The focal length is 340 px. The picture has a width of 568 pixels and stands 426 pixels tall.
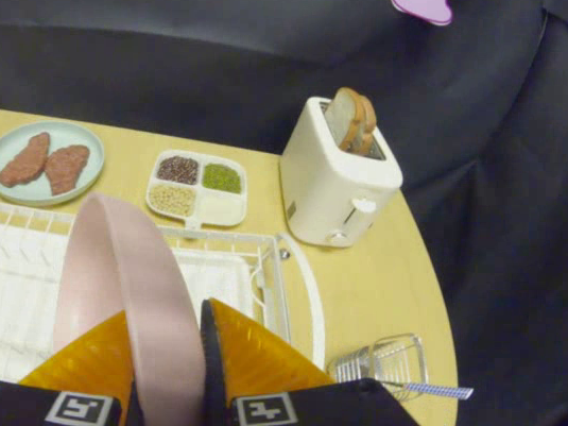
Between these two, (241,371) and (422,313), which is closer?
(241,371)

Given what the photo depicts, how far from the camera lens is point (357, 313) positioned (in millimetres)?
470

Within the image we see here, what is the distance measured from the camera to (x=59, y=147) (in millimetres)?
496

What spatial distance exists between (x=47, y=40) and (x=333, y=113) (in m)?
0.57

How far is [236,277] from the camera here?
0.44 meters

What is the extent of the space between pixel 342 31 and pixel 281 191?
38.3 centimetres

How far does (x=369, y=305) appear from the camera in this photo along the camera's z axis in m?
0.49

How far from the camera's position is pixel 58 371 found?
77 millimetres

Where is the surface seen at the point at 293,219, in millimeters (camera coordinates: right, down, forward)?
(15, 11, 527)

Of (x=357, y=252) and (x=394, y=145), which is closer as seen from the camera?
(x=357, y=252)

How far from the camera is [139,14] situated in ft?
1.58

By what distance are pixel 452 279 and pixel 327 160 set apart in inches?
30.28

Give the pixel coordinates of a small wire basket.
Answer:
(384, 362)

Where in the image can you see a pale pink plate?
(119, 279)

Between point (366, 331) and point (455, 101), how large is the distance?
667mm

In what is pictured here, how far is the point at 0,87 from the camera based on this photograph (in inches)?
20.15

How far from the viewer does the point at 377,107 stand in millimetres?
748

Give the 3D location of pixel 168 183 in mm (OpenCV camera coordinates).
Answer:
(-184, -53, 522)

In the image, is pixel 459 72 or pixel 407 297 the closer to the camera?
pixel 407 297

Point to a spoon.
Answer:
(432, 390)
